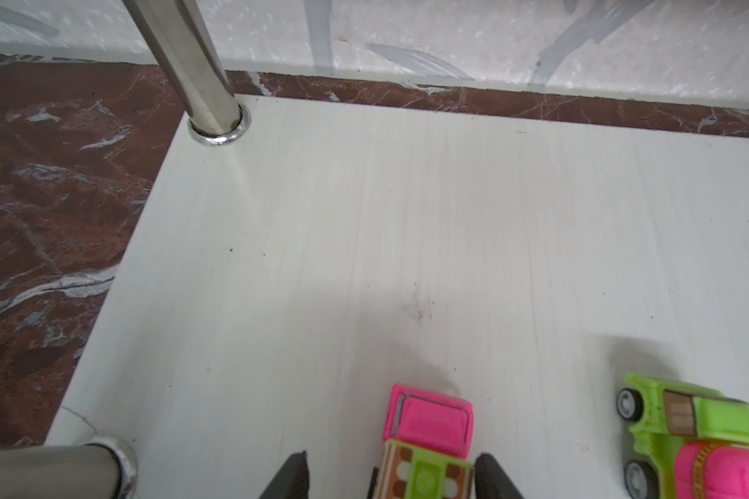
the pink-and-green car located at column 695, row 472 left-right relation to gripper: right
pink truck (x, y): column 419, row 483
